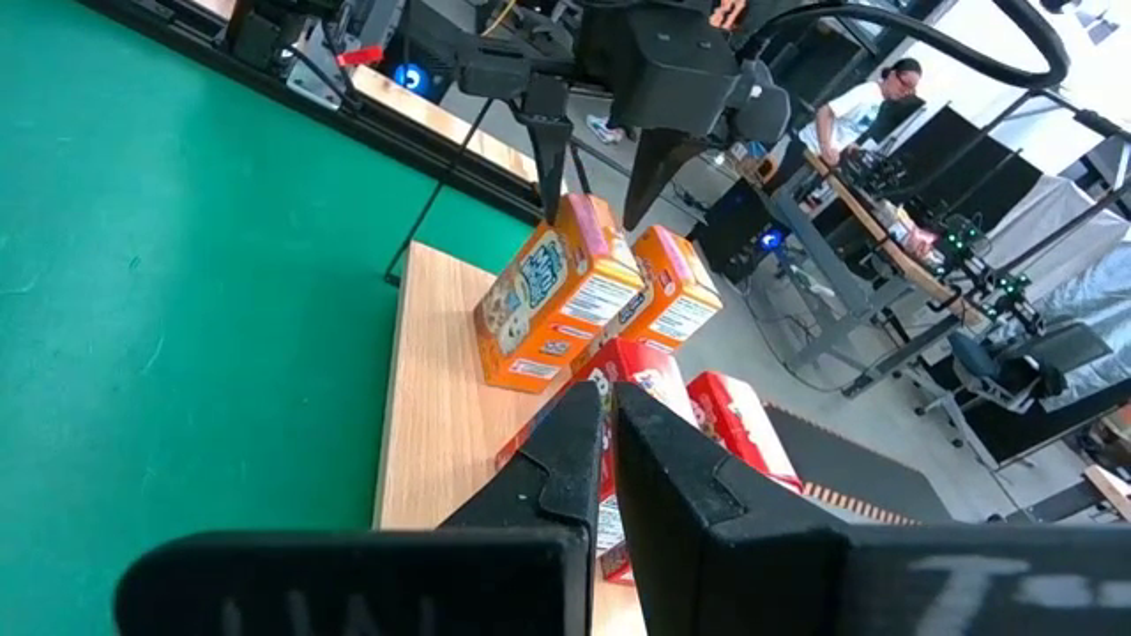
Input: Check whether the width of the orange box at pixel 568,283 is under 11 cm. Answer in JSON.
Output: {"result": true}
